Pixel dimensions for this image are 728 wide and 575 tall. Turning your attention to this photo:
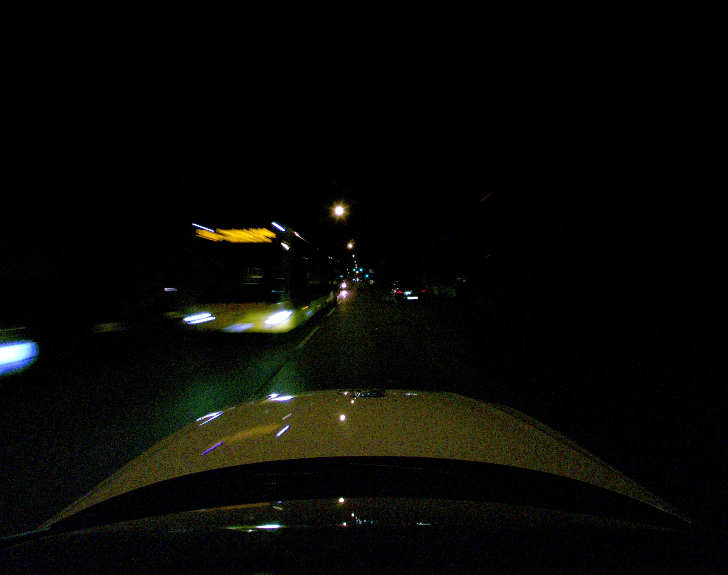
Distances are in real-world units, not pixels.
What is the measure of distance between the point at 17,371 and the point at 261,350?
146 inches

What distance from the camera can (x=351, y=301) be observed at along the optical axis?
20.4m

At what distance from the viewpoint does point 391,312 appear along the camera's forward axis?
44.5 ft

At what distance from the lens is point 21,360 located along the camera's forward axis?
437cm

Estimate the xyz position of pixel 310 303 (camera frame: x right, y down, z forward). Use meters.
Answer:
(-1.89, 0.56, 10.42)

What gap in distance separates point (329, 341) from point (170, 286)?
9965 mm

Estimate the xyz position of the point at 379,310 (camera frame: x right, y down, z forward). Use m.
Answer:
(0.77, 1.09, 14.54)

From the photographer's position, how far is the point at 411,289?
51.3 feet

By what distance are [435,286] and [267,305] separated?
57.8ft

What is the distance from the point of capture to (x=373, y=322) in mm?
10723

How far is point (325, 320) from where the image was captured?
11.2m

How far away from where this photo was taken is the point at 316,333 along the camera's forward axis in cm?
847

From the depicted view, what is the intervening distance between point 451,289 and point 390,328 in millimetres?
11040

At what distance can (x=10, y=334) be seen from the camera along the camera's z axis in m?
4.24

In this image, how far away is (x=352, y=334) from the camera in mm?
8381

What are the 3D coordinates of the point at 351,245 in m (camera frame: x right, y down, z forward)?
(-2.57, -8.44, 59.26)
